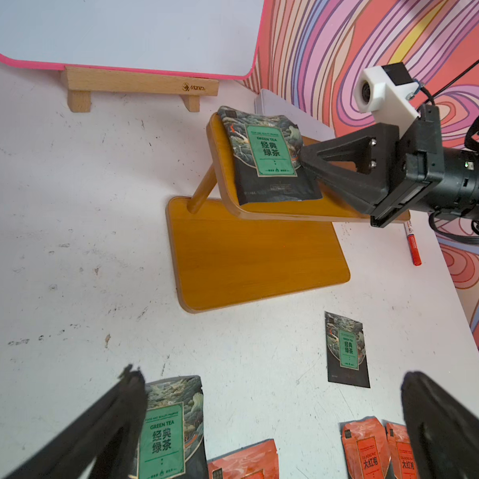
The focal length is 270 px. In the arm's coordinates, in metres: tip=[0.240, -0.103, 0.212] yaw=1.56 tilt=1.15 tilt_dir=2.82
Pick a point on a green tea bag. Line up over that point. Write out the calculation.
Green tea bag: at (268, 155)
Spot straight below the gripper: (144, 410)
Gap right in the image ≈ 0.023 m
Gap up in the image ≈ 0.169 m
Image right, in the arm's axes = (cos(yaw), sin(yaw)) = (cos(1.56), sin(1.56)) = (0.011, 1.000)
Image up, in the arm's axes = (-sin(yaw), cos(yaw)) = (-1.000, 0.011)
Move = gap right · image right + gap up · image up = 0.023 · (0.011, 1.000) + 0.169 · (-1.000, 0.011) = (-0.169, 0.025) m
New position = tip + move = (0.240, -0.103) + (-0.169, 0.025) = (0.071, -0.078) m
Distance to move = √((-0.169)² + 0.025²) = 0.171 m
Lined up already (within 0.02 m)? 0.171 ≥ 0.02, so no
